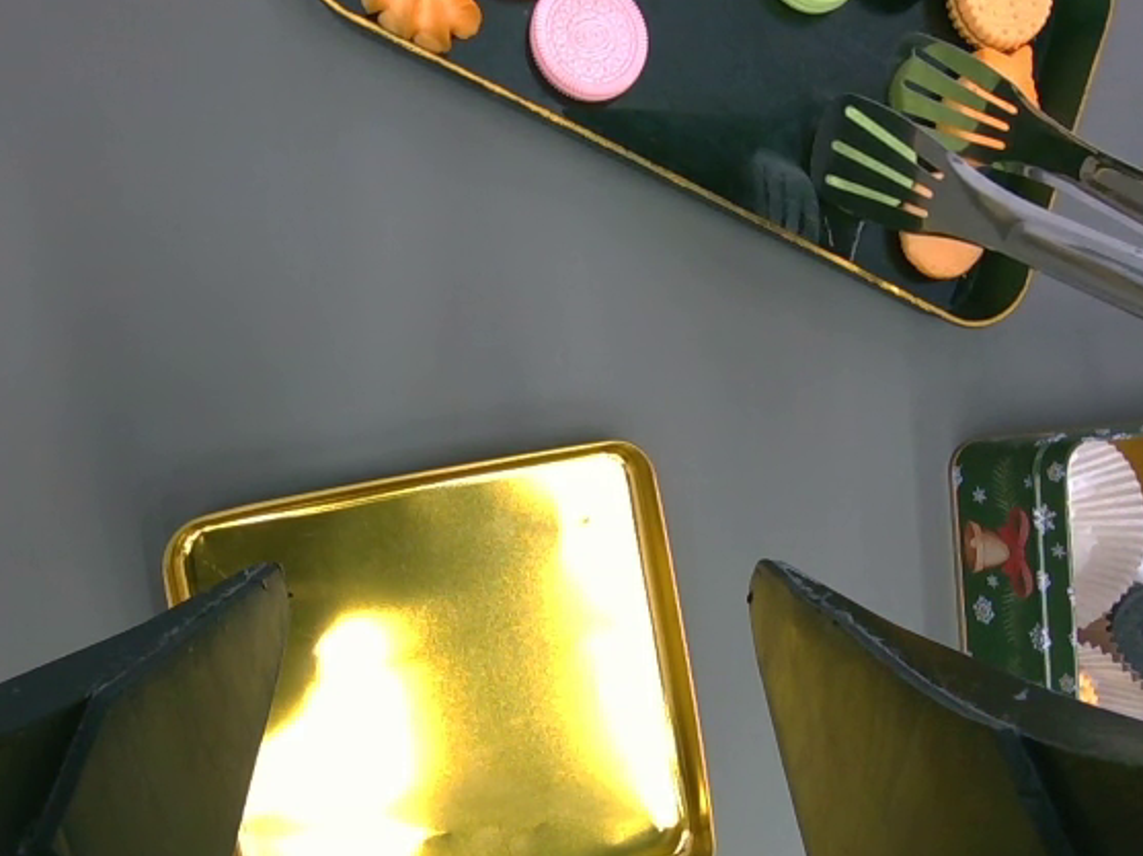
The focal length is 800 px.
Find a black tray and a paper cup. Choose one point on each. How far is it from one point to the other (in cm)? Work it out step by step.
Black tray: at (721, 109), depth ≈ 31.2 cm
Paper cup: at (1105, 497), depth ≈ 33.6 cm
Offset across the image ≈ 22.8 cm
Depth offset = 33.6 − 31.2 = 2.4 cm
Total distance = √(offset across the image² + depth offset²) = √(22.8² + 2.4²) = 22.9 cm
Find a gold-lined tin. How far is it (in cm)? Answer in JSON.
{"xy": [481, 774], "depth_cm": 29.6}
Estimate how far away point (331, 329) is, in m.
0.280
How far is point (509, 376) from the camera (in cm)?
29.7
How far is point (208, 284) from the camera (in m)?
0.269
